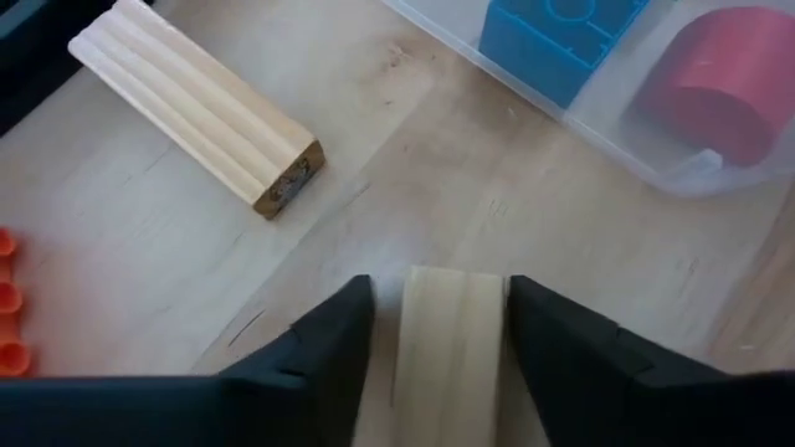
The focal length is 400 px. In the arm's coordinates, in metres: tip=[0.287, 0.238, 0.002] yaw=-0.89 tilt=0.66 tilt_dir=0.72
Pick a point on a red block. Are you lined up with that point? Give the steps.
Red block: pixel (738, 41)
Going straight down, the gripper lands at: (438, 297)
Error right in the picture ≈ 0.081 m
Error up in the picture ≈ 0.065 m
Picture right, in the arm's axes = (cos(yaw), sin(yaw)) = (cos(-0.89), sin(-0.89)) = (0.629, -0.777)
Picture up, in the arm's axes = (-sin(yaw), cos(yaw)) = (0.777, 0.629)
Move = error right · picture right + error up · picture up = 0.081 · (0.629, -0.777) + 0.065 · (0.777, 0.629) = (0.101, -0.022) m
Goal = tip + move = (0.287, 0.238) + (0.101, -0.022) = (0.388, 0.216) m
Length of the move = √(0.101² + (-0.022)²) = 0.103 m
Lined up (within 0.02 m)? 0.103 ≥ 0.02, so no
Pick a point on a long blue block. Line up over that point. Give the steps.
Long blue block: pixel (550, 37)
Going straight down, the gripper lands at: (438, 297)
Error right in the picture ≈ 0.028 m
Error up in the picture ≈ 0.061 m
Picture right, in the arm's axes = (cos(yaw), sin(yaw)) = (cos(-0.89), sin(-0.89)) = (0.629, -0.777)
Picture up, in the arm's axes = (-sin(yaw), cos(yaw)) = (0.777, 0.629)
Move = error right · picture right + error up · picture up = 0.028 · (0.629, -0.777) + 0.061 · (0.777, 0.629) = (0.065, 0.017) m
Goal = tip + move = (0.287, 0.238) + (0.065, 0.017) = (0.352, 0.255) m
Length of the move = √(0.065² + 0.017²) = 0.067 m
Lined up already (within 0.02 m)? 0.067 ≥ 0.02, so no
